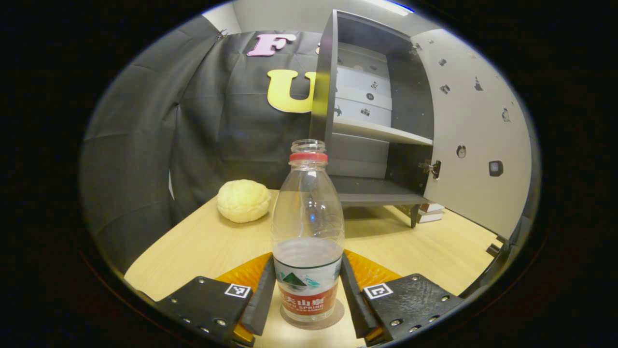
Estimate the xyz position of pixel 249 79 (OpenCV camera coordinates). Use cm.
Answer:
(-32.9, -61.6, 65.5)

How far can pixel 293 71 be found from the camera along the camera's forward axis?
27.19 inches

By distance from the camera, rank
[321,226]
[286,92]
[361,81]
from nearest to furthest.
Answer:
[321,226], [361,81], [286,92]

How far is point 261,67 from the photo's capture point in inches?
25.89

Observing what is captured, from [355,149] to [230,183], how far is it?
0.520 metres

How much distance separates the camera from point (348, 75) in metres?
0.588

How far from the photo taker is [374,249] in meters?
0.364

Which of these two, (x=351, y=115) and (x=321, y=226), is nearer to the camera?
(x=321, y=226)

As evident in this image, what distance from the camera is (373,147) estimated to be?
2.135 feet

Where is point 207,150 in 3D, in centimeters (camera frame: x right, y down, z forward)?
(-53.6, -16.3, 69.0)

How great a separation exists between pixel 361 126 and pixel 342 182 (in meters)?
0.243

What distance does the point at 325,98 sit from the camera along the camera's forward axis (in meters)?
0.350

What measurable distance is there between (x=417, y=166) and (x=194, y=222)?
0.818m

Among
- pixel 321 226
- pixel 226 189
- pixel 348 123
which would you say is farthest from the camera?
pixel 226 189

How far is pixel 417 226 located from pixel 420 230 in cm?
3.1

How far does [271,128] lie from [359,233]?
654 mm

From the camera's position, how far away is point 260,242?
0.365 meters

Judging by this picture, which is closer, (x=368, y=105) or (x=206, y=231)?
(x=206, y=231)

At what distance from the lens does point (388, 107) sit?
2.092 feet

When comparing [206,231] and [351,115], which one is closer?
[206,231]

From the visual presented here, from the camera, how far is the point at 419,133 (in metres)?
0.470

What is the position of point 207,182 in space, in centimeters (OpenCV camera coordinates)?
(-55.5, 3.4, 72.6)

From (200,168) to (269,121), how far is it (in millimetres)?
471
